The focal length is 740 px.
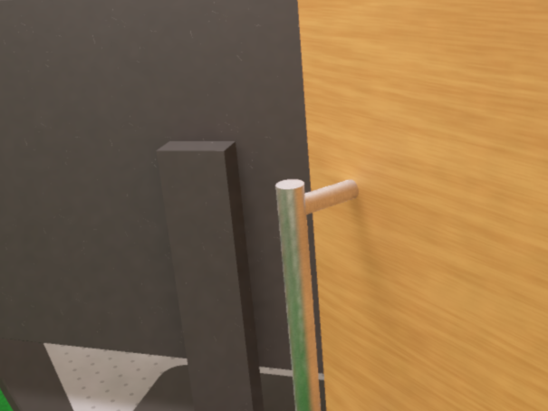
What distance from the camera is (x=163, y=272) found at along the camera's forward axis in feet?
2.077

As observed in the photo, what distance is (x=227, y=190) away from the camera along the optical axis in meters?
0.555

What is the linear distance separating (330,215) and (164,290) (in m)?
0.347

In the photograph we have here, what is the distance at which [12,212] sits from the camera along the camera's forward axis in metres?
0.659

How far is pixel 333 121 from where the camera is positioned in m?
0.301

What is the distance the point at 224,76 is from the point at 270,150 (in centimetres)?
6.5

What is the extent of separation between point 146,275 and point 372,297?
14.27 inches

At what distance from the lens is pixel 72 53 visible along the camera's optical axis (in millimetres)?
582

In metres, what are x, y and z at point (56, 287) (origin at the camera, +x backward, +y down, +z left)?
(-0.675, 0.075, 0.199)

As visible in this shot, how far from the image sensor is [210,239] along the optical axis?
57.5 cm

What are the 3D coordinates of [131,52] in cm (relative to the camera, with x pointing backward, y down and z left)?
(-56.6, -11.7, 10.9)

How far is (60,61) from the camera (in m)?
0.587

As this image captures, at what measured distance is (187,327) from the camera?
61.3cm

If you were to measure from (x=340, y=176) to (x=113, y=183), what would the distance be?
0.346 meters

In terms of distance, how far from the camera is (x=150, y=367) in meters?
0.794

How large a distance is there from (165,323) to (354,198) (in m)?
0.387

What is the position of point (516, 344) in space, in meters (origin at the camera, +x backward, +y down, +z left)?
(-0.250, 0.046, -0.080)
